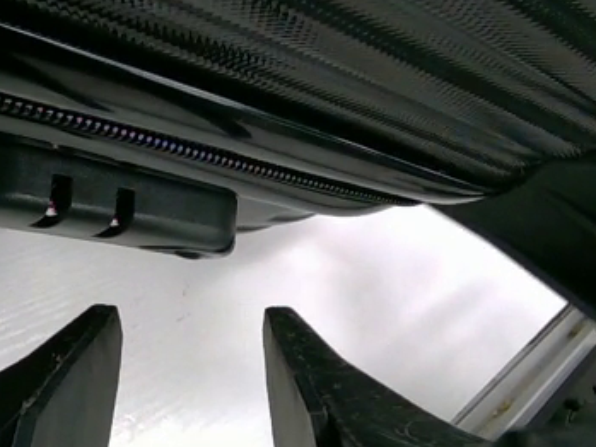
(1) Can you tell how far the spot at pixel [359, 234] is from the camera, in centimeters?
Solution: 33.9
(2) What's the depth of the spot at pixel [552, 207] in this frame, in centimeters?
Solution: 21.5
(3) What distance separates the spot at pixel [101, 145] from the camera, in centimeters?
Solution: 12.6
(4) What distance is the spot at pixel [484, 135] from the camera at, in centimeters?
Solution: 16.4
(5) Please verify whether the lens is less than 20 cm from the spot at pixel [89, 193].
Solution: yes
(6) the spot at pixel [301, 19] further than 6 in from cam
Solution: no
